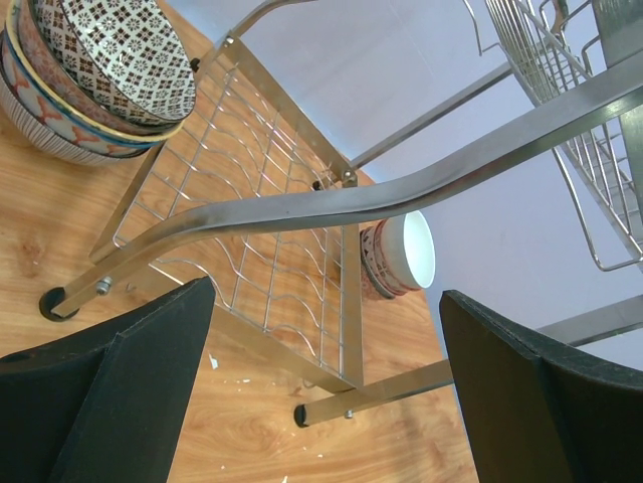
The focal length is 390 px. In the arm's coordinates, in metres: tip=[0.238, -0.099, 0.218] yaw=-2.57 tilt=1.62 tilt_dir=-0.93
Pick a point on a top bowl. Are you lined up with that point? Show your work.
Top bowl: pixel (119, 47)
Going straight down, the gripper lands at: (60, 417)
Gap right in the image ≈ -0.115 m, ignoring height (the point only appears right of the landing spot because of the viewpoint)
Gap up in the image ≈ 0.228 m
Image right, in the arm's axes = (cos(yaw), sin(yaw)) = (cos(-2.57), sin(-2.57)) = (-0.841, -0.541)
Image up, in the arm's axes = (-sin(yaw), cos(yaw)) = (0.541, -0.841)
Move = gap right · image right + gap up · image up = -0.115 · (-0.841, -0.541) + 0.228 · (0.541, -0.841) = (0.220, -0.130) m
Target = tip + move = (0.238, -0.099) + (0.220, -0.130) = (0.458, -0.229) m
Distance to move = √(0.220² + (-0.130)²) = 0.256 m
Lined up (within 0.02 m)? 0.256 ≥ 0.02, so no
